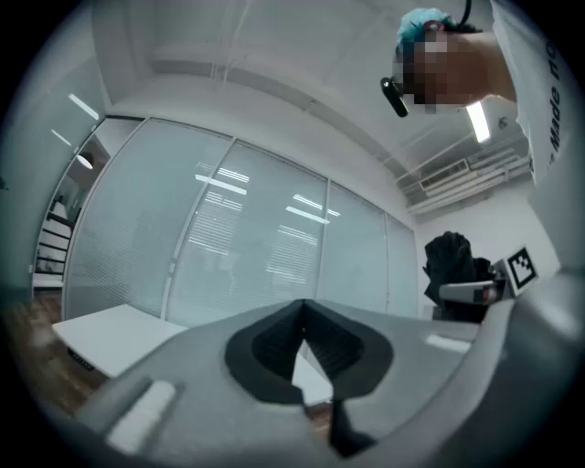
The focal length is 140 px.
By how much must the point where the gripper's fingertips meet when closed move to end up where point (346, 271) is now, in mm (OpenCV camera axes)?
(659, 431, 1521)

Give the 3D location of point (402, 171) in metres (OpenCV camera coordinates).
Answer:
(2.878, -1.641, 2.906)

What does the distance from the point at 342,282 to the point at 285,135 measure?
218.6 centimetres

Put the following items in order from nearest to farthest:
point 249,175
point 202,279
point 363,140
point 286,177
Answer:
point 202,279 → point 249,175 → point 286,177 → point 363,140

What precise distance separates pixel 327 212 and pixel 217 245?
1.323 meters

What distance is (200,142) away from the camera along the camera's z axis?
1.236 m

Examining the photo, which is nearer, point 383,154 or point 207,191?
point 207,191

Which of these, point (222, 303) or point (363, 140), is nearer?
point (222, 303)

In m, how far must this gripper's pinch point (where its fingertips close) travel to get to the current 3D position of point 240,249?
1.167

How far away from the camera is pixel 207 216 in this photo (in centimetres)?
111.2

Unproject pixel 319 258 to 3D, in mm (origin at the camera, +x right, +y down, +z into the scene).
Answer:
(287, 277, 1500)

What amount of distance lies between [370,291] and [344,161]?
218.6 cm

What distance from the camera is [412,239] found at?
8.873 feet

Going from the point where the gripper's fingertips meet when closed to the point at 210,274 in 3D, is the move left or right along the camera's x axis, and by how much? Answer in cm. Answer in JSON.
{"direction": "left", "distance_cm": 68.8}

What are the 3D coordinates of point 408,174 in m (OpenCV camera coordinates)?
(2.849, -1.477, 2.697)

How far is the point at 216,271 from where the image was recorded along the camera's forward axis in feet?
3.400

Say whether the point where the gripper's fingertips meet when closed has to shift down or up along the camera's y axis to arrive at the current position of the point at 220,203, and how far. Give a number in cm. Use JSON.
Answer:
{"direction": "up", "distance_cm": 33.6}

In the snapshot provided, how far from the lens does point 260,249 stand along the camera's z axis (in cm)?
124.5

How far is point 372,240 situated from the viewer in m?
1.994

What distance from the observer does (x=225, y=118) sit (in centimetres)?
146.3

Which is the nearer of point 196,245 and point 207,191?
point 196,245

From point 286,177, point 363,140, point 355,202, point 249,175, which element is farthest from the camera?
point 363,140

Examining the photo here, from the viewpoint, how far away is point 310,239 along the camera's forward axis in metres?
1.515

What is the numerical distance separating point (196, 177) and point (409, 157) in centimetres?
397.1

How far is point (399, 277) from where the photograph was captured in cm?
211.3

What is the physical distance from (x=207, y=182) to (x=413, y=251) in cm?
398.2

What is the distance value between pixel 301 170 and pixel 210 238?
1.367 m
